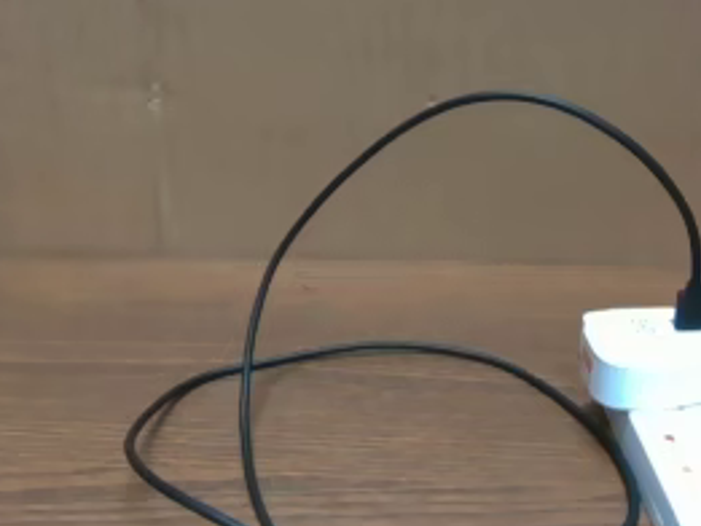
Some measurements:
| farther of pixel (288, 33) and pixel (116, 460) | Pixel (288, 33) |
| d(pixel (637, 374), pixel (95, 484)) | 10.0 inches |
| depth at pixel (637, 374) | 15.7 inches |
